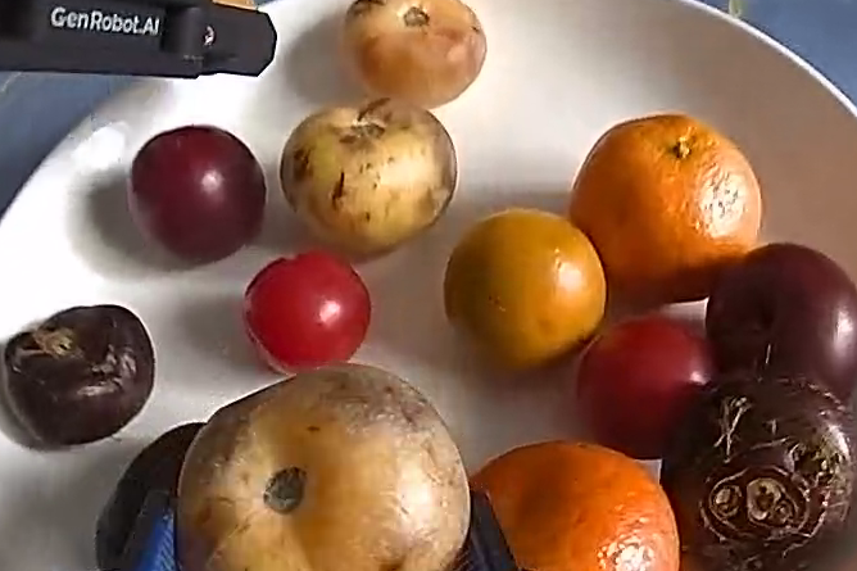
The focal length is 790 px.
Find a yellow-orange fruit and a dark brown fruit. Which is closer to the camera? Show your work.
Yellow-orange fruit: at (525, 285), depth ≈ 16.5 cm
Dark brown fruit: at (761, 476), depth ≈ 12.3 cm
Comparison: 12.3 < 16.5
Closer: dark brown fruit
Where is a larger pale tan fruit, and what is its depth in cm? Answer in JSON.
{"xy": [323, 501], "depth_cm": 10.4}
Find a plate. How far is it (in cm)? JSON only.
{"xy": [842, 177], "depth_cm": 17.4}
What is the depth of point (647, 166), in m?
0.165
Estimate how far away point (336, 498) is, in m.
0.103
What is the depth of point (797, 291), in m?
0.140
